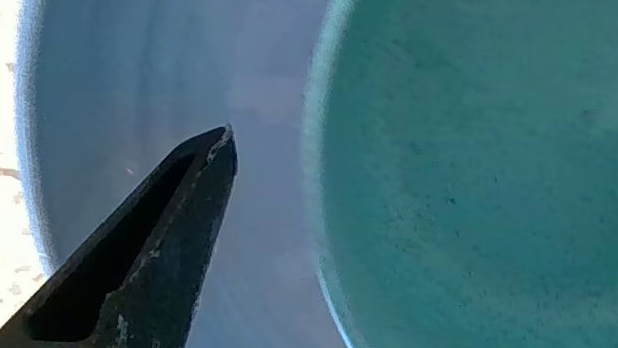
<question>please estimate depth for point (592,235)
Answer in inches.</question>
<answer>About 5.5 inches from the camera.</answer>
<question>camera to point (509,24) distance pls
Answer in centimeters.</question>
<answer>Estimated at 13.1 centimeters.</answer>
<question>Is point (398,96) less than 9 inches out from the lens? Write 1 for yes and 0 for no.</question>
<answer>1</answer>
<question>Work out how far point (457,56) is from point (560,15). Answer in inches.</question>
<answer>Somewhere around 0.9 inches.</answer>
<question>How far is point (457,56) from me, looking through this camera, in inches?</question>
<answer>It's roughly 5.2 inches from the lens.</answer>
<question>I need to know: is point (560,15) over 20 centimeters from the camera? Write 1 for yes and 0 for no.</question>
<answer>0</answer>
